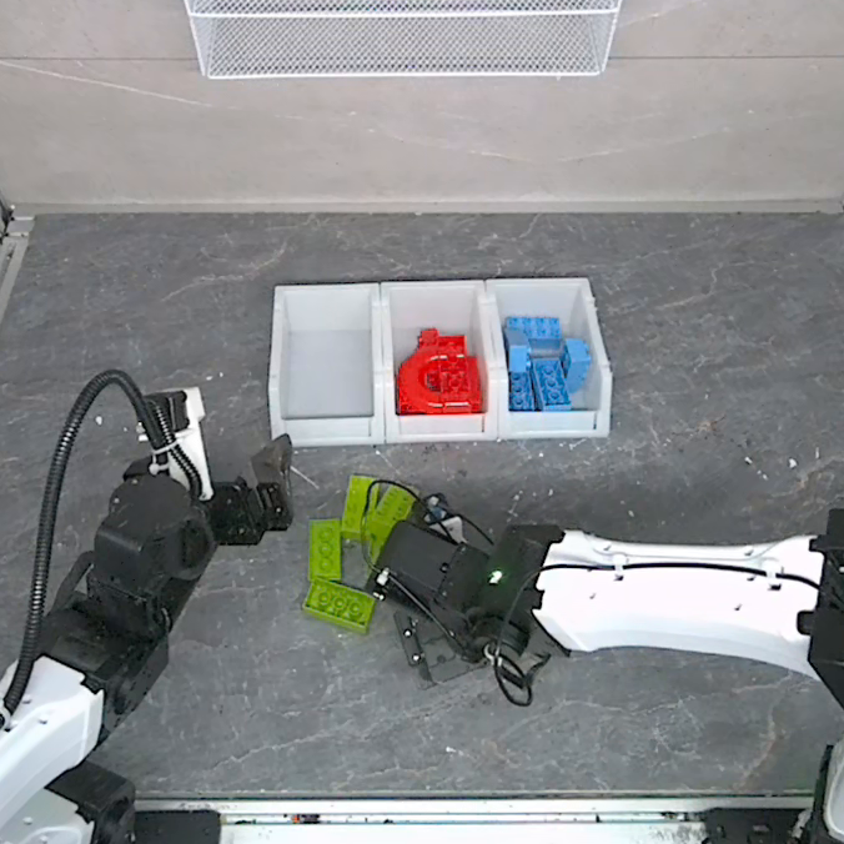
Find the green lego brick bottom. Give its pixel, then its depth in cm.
(336, 601), 87.2 cm
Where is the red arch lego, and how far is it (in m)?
(438, 375), 1.015 m
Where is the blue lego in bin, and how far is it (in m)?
(523, 390), 1.021 m
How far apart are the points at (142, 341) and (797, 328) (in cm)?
79.7
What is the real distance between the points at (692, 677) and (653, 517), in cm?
16.2
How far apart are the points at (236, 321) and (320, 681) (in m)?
0.440
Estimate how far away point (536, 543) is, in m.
0.620
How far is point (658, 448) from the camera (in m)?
1.002
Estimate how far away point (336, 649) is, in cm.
86.2
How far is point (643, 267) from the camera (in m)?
1.173
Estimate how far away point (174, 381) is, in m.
1.061
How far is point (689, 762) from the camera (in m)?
0.804
